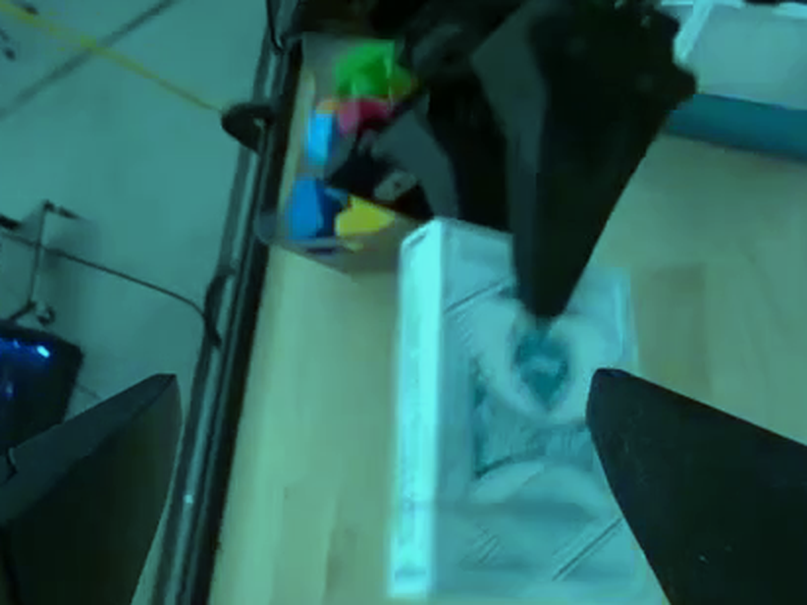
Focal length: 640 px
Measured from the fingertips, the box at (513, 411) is 6 centimeters away.
